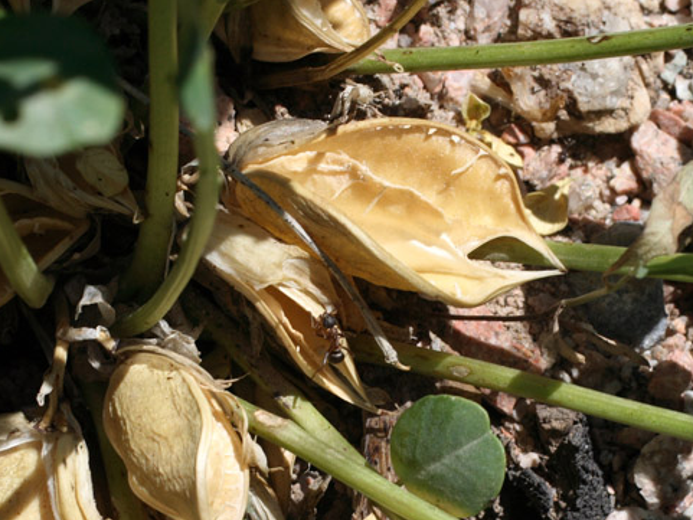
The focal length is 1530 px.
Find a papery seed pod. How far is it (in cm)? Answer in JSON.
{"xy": [399, 208], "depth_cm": 15.6}
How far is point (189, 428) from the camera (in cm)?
14.1
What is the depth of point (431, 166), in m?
0.16
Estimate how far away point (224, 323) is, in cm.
16.0
